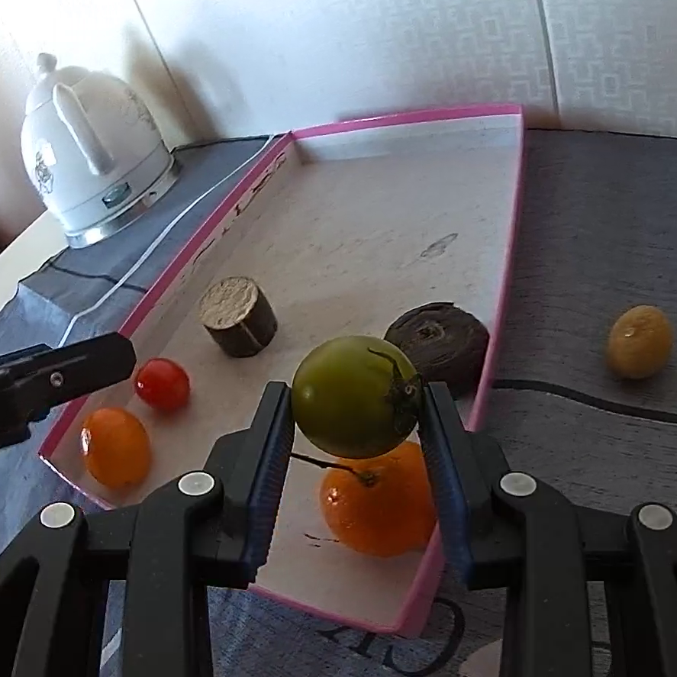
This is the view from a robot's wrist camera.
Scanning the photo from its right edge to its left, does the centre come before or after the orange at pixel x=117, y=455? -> Before
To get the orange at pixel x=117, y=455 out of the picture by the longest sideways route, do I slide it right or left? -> Right
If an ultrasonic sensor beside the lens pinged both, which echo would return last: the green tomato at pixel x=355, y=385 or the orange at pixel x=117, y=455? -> The orange
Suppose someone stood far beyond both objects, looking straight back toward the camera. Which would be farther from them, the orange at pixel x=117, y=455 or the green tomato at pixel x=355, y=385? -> The green tomato
